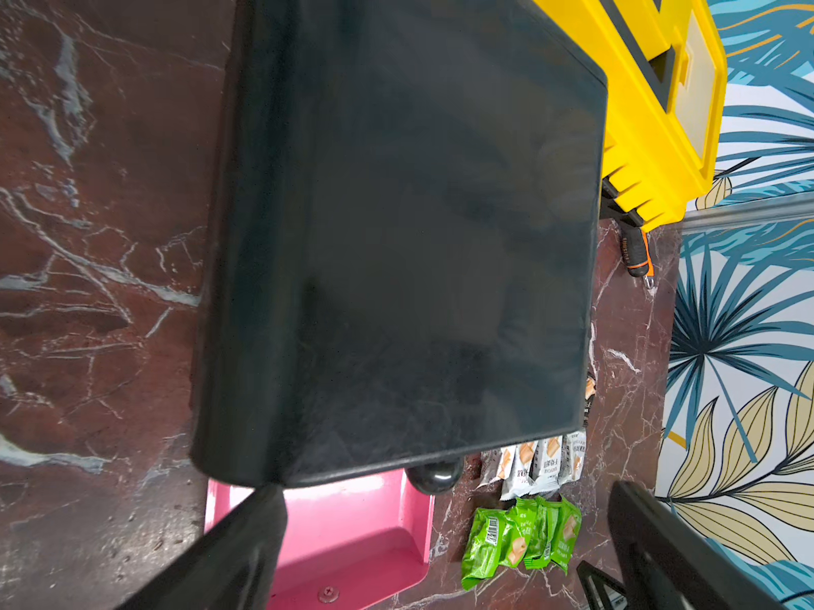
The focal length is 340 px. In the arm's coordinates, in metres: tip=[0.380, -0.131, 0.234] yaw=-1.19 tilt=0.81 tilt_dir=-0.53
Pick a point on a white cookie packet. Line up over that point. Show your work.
White cookie packet: at (567, 466)
Going straight down, the gripper lands at: (389, 457)
Gap right in the picture ≈ 0.370 m
Gap up in the picture ≈ -0.168 m
Picture right, in the arm's axes = (cos(yaw), sin(yaw)) = (cos(-1.19), sin(-1.19)) = (0.372, -0.928)
Picture up, in the arm's axes = (-sin(yaw), cos(yaw)) = (0.928, 0.372)
Move = gap right × picture right + gap up × picture up = 0.370 × (0.372, -0.928) + (-0.168) × (0.928, 0.372) = (-0.018, -0.406) m
Target = tip + move = (0.380, -0.131) + (-0.018, -0.406) = (0.362, -0.537) m
Length of the move = √((-0.018)² + (-0.406)²) = 0.406 m
Lined up already (within 0.02 m)? 0.406 ≥ 0.02, so no
